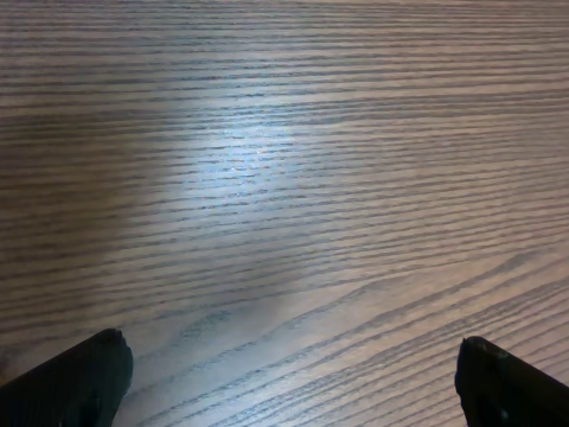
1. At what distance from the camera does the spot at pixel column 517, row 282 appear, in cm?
approximately 22.8 cm
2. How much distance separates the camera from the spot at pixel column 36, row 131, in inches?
approximately 5.9 in
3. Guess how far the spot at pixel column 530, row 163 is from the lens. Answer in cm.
approximately 22.0 cm
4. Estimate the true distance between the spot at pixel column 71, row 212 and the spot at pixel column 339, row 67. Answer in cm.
approximately 13.4 cm
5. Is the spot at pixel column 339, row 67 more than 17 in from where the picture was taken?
no
